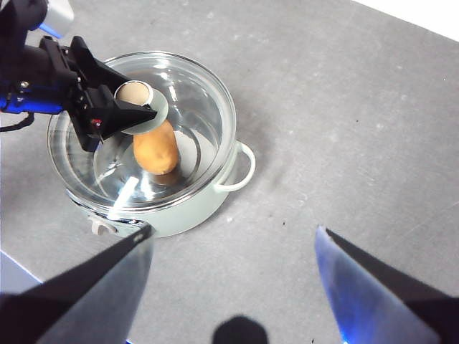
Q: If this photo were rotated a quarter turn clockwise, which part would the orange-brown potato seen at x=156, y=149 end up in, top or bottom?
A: top
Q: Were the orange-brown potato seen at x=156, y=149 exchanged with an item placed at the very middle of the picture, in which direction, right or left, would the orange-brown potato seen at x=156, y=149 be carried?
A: right
